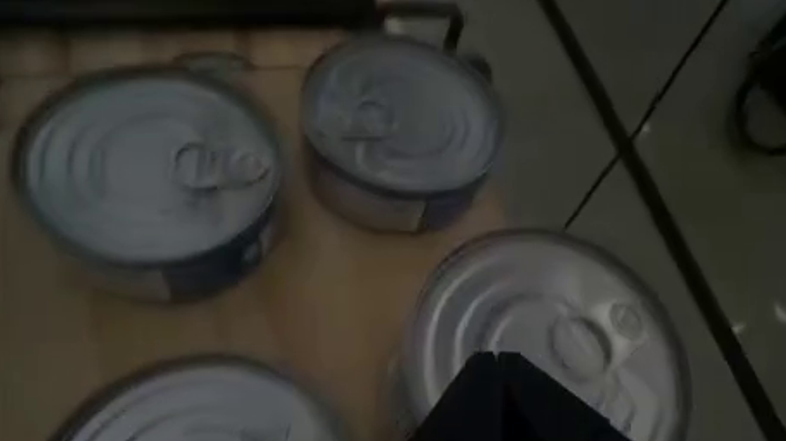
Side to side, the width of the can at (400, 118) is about 8 cm.
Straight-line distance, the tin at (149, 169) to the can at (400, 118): 9 cm.
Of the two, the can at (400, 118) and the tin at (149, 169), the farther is the can.
